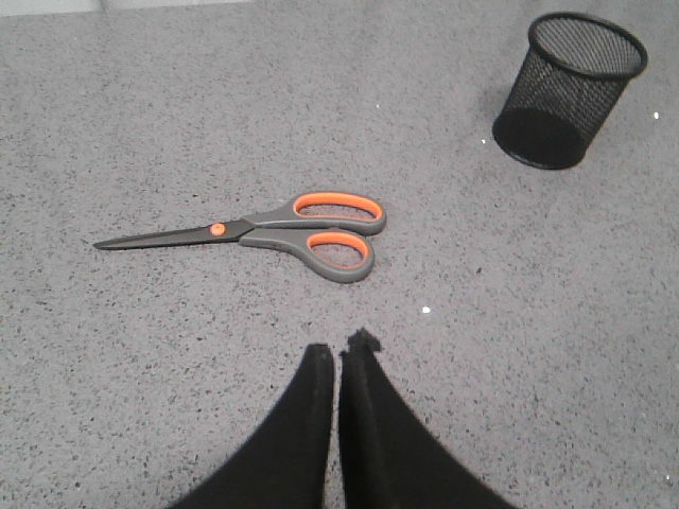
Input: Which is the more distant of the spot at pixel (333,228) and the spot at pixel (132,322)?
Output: the spot at pixel (333,228)
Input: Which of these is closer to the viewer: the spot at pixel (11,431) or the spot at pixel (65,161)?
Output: the spot at pixel (11,431)
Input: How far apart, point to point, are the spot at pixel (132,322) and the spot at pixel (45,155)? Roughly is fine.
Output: 167 mm
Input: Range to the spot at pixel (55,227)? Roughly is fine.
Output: 357 mm
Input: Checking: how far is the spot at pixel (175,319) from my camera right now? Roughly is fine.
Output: 324 mm
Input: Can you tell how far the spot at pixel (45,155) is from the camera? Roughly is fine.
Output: 397 mm
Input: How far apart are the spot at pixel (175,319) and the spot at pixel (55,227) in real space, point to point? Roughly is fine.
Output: 112 mm
